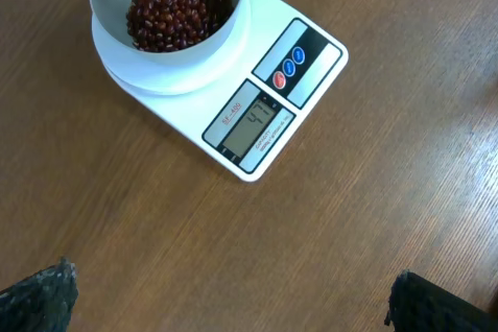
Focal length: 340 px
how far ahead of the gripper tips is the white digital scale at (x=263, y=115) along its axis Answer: 22.0 cm.
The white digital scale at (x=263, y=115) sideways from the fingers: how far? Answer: 2.2 cm right.
